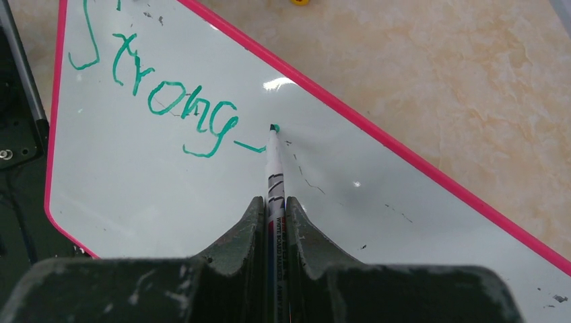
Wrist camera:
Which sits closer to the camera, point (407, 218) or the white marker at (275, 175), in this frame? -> the white marker at (275, 175)
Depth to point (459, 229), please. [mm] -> 171 millimeters
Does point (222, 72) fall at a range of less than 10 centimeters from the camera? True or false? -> false
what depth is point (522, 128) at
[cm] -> 38.5 centimeters
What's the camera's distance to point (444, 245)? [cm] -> 17.9 centimeters
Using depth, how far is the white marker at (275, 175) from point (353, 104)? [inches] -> 10.6 inches
